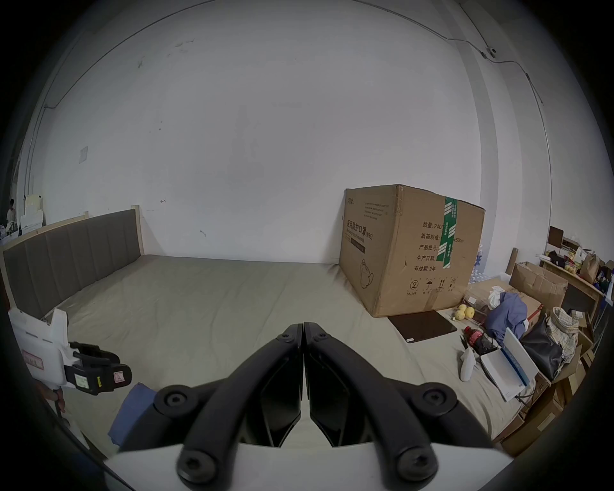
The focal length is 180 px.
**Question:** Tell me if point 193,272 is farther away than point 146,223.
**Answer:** nope

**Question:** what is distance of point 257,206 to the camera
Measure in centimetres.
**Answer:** ~107 centimeters

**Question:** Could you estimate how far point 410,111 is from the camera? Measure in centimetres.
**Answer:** ~96 centimeters

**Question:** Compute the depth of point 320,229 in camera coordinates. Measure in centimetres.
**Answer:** ~115 centimeters

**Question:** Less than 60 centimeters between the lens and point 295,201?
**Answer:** nope

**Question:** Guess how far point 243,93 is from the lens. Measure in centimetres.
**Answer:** ~86 centimeters

